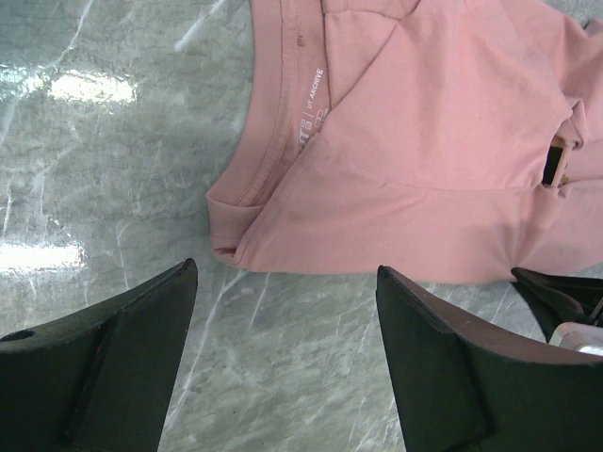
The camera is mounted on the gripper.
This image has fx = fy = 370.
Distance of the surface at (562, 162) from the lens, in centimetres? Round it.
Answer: It's about 35 centimetres away.
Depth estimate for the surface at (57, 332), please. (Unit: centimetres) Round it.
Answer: Its depth is about 8 centimetres.
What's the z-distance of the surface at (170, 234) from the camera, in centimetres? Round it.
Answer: The depth is 23 centimetres.
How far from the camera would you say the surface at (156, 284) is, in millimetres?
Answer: Roughly 116 millimetres.
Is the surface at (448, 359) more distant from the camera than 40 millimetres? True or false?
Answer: true
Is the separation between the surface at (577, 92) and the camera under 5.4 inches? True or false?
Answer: false
